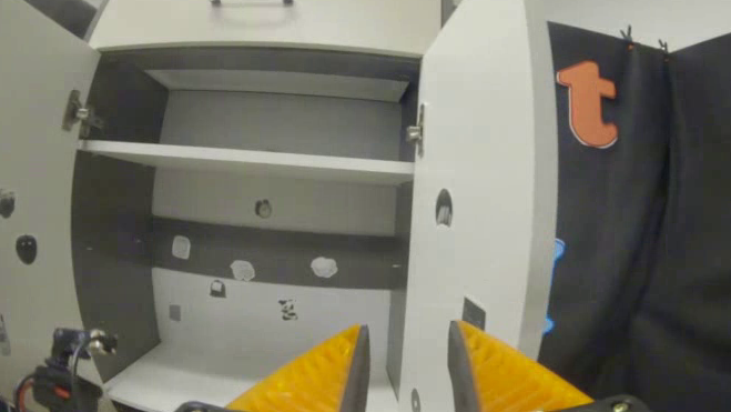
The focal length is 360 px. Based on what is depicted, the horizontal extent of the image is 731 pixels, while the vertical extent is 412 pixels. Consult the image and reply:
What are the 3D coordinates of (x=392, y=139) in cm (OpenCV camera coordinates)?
(5.0, -14.5, 67.0)

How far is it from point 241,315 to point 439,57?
0.633 meters

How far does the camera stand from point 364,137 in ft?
2.189

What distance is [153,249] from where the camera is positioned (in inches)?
25.51

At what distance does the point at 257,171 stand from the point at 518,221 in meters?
0.459

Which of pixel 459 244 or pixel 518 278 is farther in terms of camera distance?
pixel 459 244

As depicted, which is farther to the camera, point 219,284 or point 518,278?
point 219,284

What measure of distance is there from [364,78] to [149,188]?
48.9 cm

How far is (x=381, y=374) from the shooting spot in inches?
25.55

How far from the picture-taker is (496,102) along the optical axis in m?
0.196

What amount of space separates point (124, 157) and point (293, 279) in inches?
15.64

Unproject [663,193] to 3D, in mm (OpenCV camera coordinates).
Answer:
(797, -18, 712)

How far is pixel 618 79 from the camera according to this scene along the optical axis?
0.735 meters

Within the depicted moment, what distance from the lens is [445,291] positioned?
270mm

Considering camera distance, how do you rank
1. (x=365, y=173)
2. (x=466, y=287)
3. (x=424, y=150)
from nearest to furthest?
1. (x=466, y=287)
2. (x=424, y=150)
3. (x=365, y=173)

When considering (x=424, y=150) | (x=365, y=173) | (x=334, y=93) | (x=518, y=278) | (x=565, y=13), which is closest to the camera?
(x=518, y=278)

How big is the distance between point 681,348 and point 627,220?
1.409ft

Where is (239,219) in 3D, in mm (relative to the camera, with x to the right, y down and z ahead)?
(-248, 32, 667)

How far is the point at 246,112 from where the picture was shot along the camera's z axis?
0.650 m

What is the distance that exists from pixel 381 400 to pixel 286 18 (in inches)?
27.12

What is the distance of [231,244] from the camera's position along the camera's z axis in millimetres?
665

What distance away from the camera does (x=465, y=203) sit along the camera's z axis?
242 millimetres
